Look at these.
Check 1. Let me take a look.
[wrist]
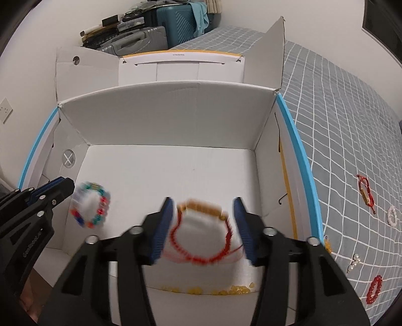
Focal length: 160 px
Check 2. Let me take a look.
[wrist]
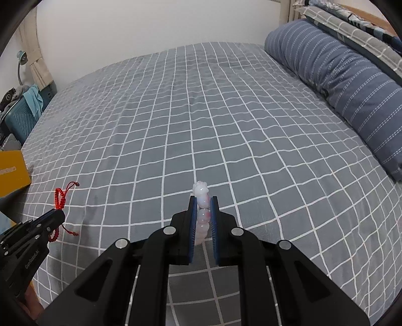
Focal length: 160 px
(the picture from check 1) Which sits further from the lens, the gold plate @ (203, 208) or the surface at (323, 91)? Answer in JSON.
{"value": "surface at (323, 91)"}
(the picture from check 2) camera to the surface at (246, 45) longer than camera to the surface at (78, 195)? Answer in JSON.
{"value": true}
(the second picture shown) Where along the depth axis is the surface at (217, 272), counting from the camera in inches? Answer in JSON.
{"value_in": 5.5}
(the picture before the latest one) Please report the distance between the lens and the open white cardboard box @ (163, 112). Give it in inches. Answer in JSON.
{"value_in": 7.6}
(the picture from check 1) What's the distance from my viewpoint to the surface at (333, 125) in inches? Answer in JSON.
{"value_in": 12.4}
